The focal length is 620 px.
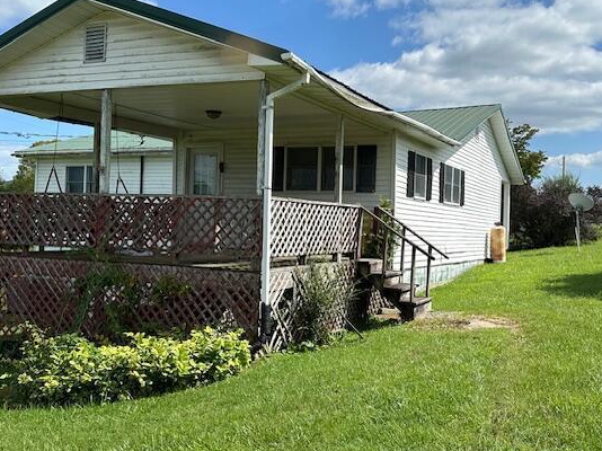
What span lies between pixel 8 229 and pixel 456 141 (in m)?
9.44

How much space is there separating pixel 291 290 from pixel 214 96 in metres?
3.29

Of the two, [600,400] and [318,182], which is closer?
[600,400]

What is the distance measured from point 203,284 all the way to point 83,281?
1760 mm

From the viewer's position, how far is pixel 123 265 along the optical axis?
27.4 ft

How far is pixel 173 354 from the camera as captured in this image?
22.3ft

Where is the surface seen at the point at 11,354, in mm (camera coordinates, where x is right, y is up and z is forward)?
(-4125, -1843, 9034)

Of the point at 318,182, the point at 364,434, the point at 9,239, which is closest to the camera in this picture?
the point at 364,434

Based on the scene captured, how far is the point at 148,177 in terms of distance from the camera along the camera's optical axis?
19286 mm

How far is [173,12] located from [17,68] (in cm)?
300

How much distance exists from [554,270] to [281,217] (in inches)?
381

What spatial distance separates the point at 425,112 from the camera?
18600 mm

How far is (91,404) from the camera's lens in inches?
257

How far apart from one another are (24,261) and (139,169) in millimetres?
10620

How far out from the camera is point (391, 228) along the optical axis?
417 inches

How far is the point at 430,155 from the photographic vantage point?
13754 millimetres

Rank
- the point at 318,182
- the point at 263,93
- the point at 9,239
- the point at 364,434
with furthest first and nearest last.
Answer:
the point at 318,182 → the point at 9,239 → the point at 263,93 → the point at 364,434

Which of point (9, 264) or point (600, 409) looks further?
point (9, 264)

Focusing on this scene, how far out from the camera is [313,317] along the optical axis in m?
8.36

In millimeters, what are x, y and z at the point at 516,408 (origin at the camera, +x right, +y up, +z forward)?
(1673, -1419, 4775)

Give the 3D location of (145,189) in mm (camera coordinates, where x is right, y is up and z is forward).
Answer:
(-4797, 1101, 19463)

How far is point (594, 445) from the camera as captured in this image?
13.1ft
